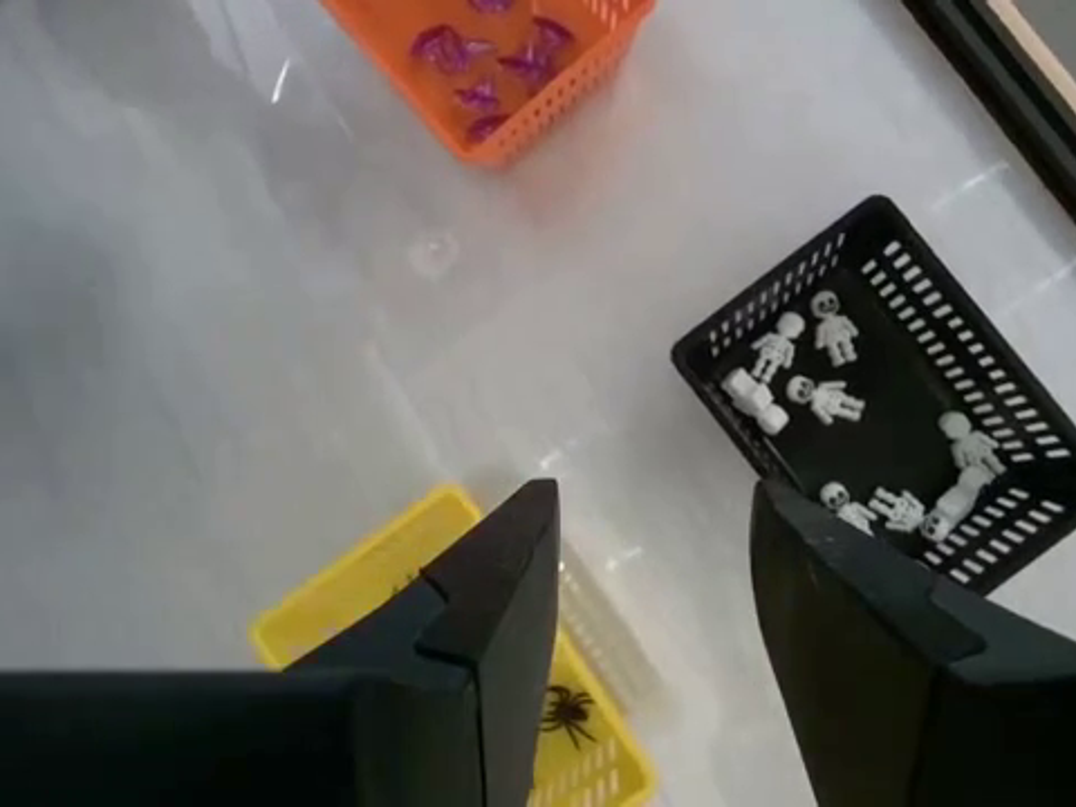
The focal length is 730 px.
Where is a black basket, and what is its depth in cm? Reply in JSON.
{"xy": [900, 404], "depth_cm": 34.4}
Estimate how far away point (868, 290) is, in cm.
34.7
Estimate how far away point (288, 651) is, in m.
0.318
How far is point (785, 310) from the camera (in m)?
0.348
